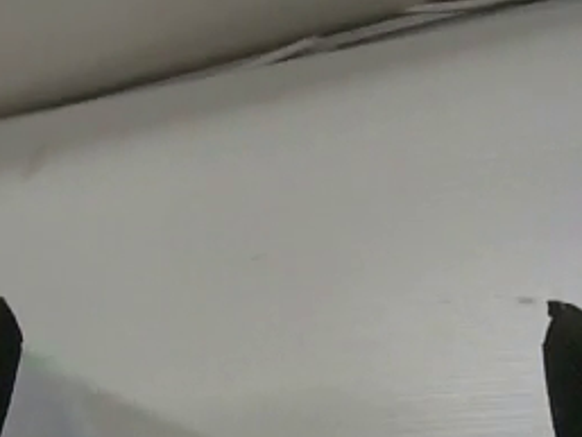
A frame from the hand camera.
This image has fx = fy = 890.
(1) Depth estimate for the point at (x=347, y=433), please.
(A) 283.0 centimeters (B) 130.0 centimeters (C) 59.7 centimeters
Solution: (C)
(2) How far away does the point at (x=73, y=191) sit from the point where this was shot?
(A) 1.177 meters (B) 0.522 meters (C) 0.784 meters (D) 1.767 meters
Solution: (C)
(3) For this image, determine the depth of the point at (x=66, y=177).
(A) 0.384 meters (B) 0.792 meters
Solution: (B)
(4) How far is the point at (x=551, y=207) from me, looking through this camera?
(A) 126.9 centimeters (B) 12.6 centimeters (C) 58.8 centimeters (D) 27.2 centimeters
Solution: (C)
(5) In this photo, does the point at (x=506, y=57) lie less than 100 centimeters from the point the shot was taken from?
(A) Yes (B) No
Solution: (A)
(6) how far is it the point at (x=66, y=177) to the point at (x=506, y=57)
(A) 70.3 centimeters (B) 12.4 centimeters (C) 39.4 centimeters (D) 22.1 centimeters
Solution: (C)
